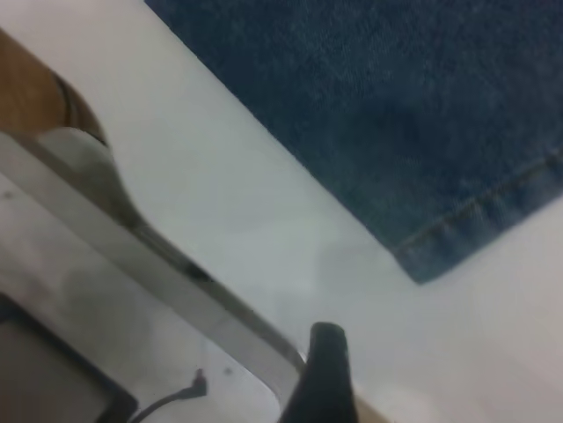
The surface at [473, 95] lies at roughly 21.8 cm from the camera.
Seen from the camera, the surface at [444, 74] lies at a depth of 21.9 cm.
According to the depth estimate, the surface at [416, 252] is 23.0 cm from the camera.
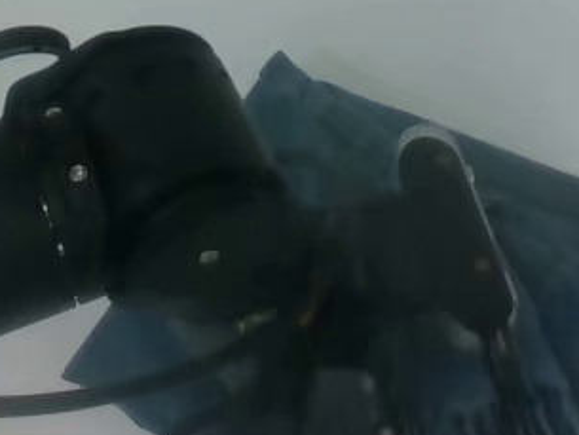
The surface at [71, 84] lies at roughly 35.0 cm from the camera.
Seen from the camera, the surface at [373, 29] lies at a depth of 68.0 cm.
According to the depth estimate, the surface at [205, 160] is 34.0 cm from the camera.
